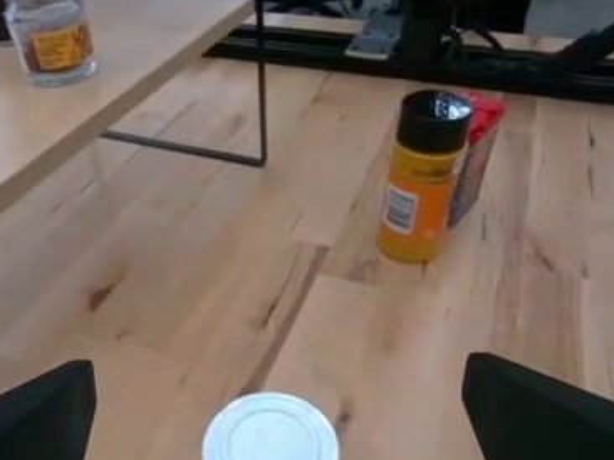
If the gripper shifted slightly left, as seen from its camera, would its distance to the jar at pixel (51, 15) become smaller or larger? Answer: smaller
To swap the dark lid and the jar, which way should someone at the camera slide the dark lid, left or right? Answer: left
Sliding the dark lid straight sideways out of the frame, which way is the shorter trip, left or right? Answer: right
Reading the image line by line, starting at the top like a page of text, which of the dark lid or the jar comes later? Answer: the dark lid
